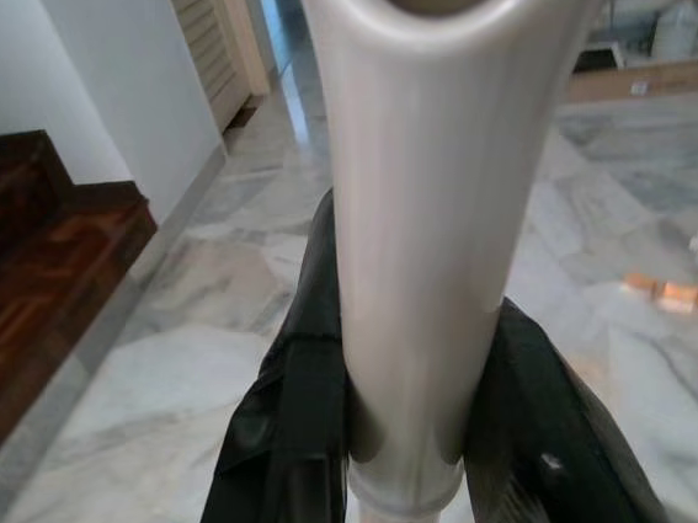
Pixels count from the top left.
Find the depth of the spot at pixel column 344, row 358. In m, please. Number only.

0.072

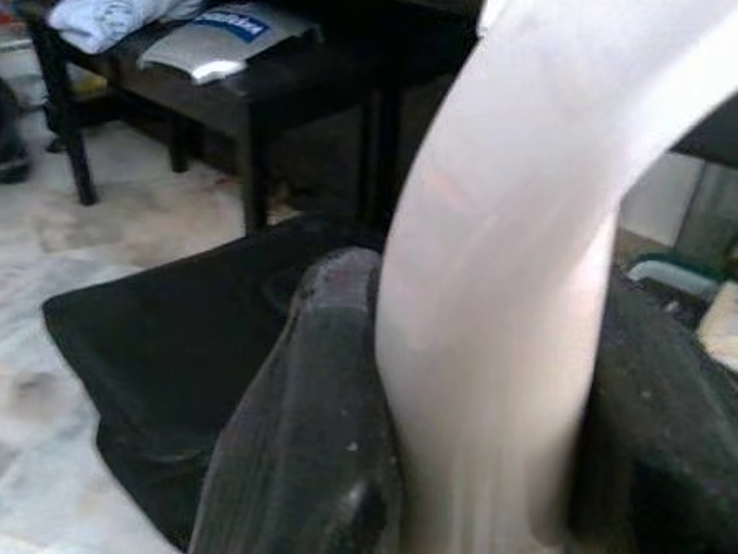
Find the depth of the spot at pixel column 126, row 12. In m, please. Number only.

1.113

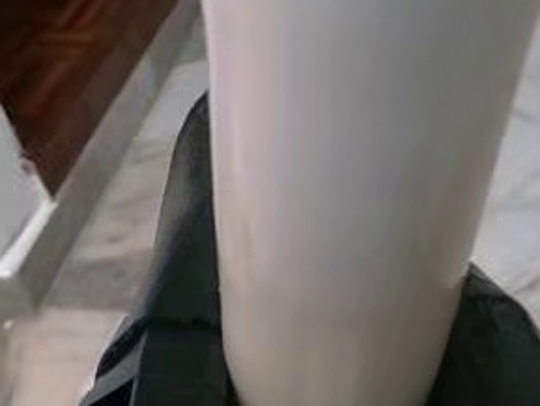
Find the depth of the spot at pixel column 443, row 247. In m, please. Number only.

0.063

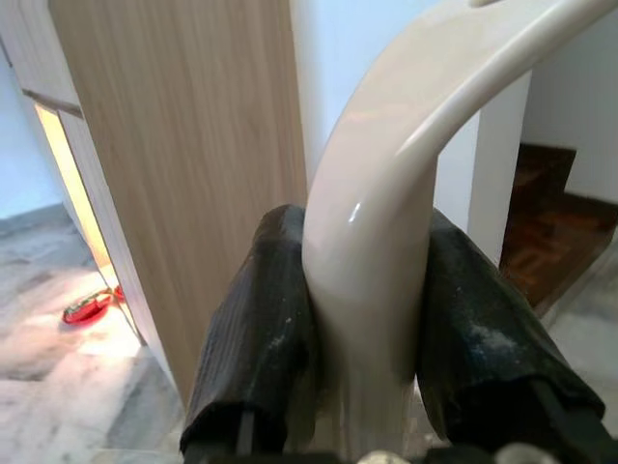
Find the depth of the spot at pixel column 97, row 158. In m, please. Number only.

0.704

